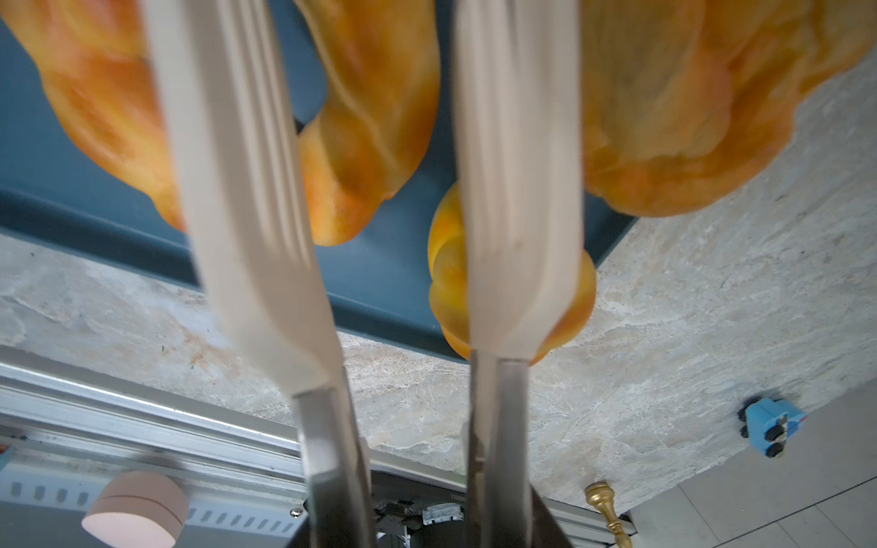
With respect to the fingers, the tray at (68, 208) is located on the left.
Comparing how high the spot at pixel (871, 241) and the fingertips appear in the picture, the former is higher.
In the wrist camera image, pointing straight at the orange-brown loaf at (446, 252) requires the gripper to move up.
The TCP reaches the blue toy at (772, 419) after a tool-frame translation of 29 cm right, 11 cm down and 12 cm forward.
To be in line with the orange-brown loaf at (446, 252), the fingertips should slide 1 cm right.
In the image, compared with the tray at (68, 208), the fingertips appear lower.
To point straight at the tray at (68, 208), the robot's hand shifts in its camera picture up.
